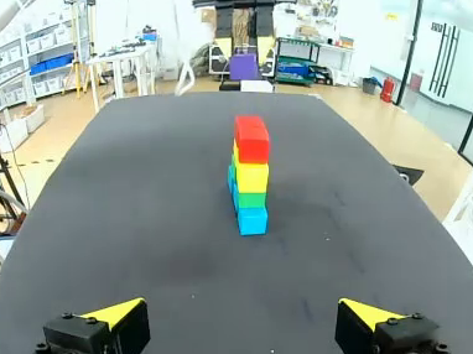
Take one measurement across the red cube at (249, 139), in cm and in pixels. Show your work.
Actual span ≈ 3.4 cm
Endpoints: (235, 139), (269, 139)
Span in pixels = 269 - 235 = 34 px
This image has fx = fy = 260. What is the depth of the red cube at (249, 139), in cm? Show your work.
Depth = focal length * actual span / span in pixels = 260 * 3.4 / 34 = 26.0 cm
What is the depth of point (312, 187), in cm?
40.0
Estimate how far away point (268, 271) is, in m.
0.278
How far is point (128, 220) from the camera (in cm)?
31.8
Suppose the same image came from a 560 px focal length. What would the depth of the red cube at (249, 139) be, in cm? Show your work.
Depth = focal length * actual span / span in pixels = 560 * 3.4 / 34 = 56.0 cm
